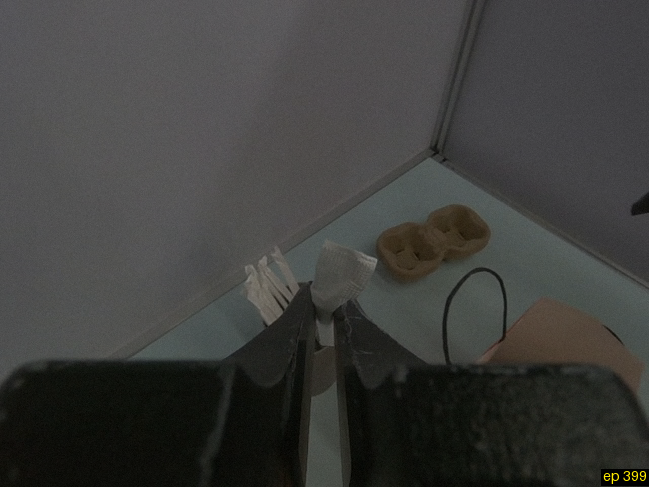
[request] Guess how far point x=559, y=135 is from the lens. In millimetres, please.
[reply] 771
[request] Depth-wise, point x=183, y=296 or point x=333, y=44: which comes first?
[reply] point x=333, y=44
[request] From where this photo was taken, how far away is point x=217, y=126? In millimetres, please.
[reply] 523
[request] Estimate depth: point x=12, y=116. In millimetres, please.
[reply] 361
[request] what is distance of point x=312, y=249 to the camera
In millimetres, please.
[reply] 777
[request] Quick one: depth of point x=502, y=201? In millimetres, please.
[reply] 890
